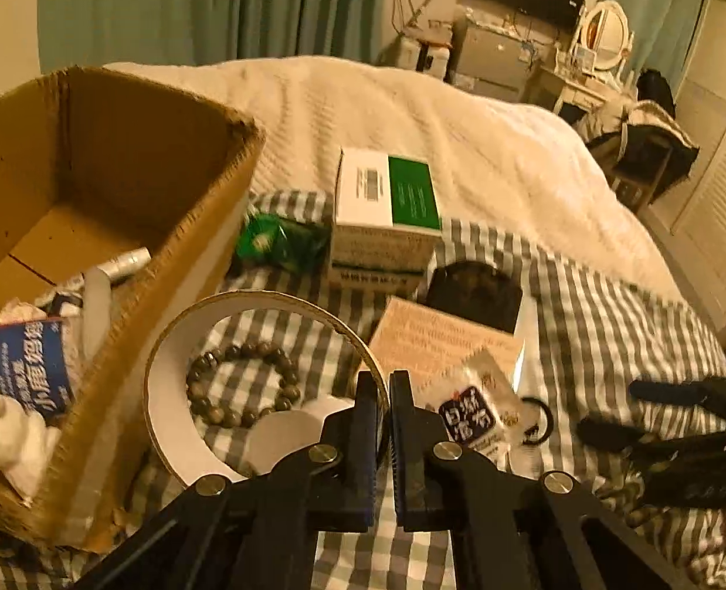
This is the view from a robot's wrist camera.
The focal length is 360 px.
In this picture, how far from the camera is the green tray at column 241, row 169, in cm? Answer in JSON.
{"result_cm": null}
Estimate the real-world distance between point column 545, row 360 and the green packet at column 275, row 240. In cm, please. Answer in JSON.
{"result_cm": 24.6}
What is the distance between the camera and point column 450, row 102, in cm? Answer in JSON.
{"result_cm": 48.9}
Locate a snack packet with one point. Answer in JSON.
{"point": [467, 416]}
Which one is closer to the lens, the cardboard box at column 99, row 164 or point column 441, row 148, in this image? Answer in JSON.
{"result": "cardboard box at column 99, row 164"}
